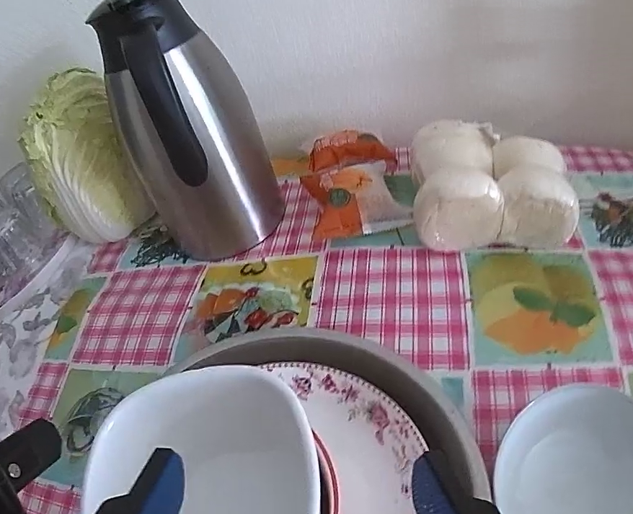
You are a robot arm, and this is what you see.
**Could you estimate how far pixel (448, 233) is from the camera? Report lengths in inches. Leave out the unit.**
14.2

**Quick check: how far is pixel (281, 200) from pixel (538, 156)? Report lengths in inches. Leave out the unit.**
10.2

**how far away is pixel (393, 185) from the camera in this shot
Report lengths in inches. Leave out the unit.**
17.9

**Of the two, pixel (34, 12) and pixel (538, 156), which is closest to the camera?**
pixel (538, 156)

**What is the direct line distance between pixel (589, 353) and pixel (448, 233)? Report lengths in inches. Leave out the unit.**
5.9

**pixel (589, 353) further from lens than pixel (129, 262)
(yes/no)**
No.

